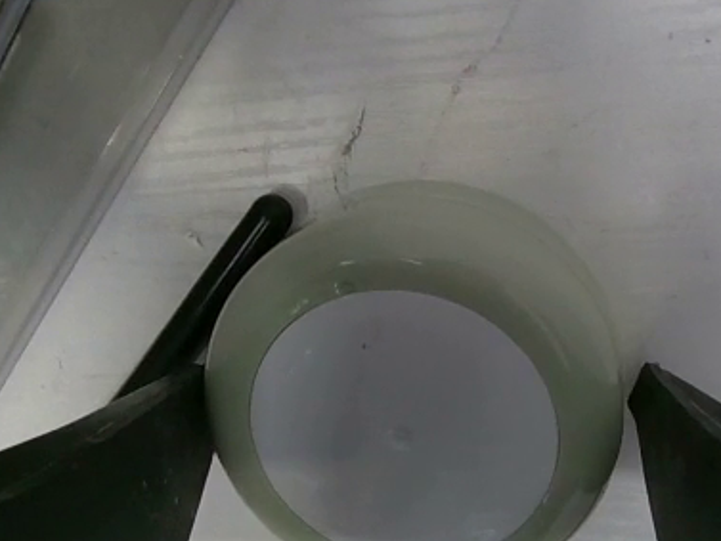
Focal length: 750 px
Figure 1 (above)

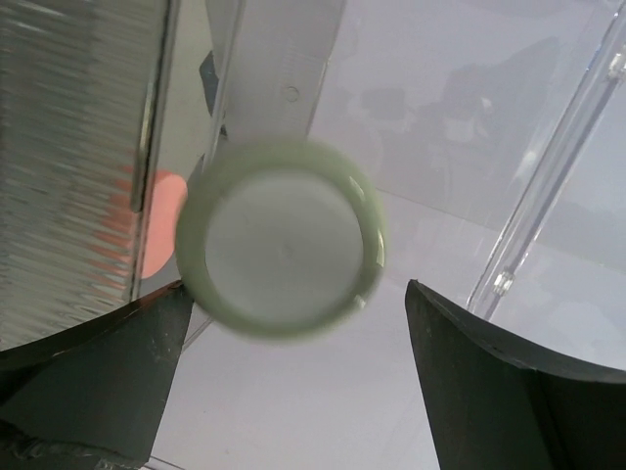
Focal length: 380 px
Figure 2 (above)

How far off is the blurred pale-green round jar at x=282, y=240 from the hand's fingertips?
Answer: 0.9 in
